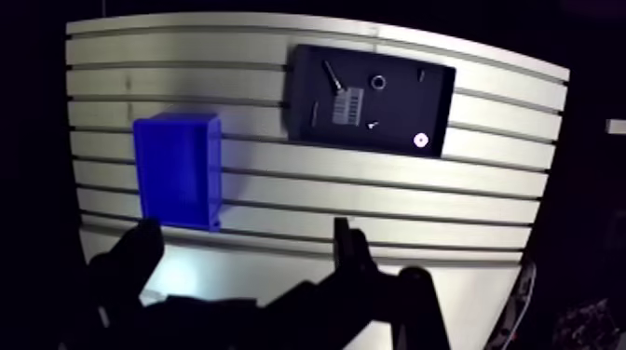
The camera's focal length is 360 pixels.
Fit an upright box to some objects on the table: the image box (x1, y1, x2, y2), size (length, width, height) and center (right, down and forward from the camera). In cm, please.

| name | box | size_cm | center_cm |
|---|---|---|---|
| black tray | [288, 46, 456, 156] | [21.4, 13.0, 3.1] | [7.8, -9.6, 46.0] |

